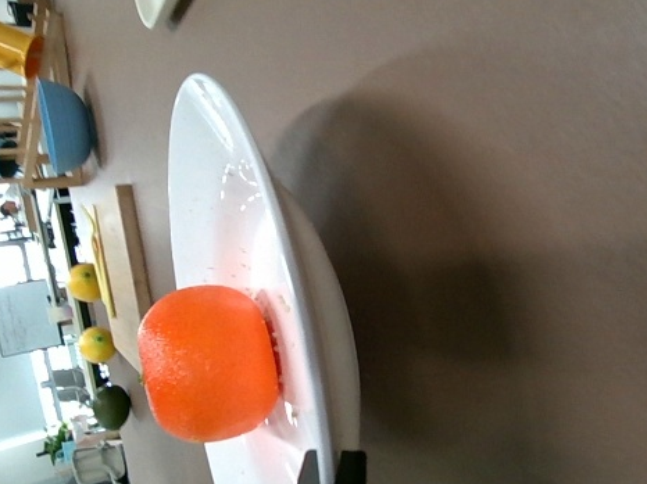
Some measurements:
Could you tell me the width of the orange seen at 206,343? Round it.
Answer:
Approximately 2 inches.
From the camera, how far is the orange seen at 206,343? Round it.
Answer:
Approximately 9 inches.
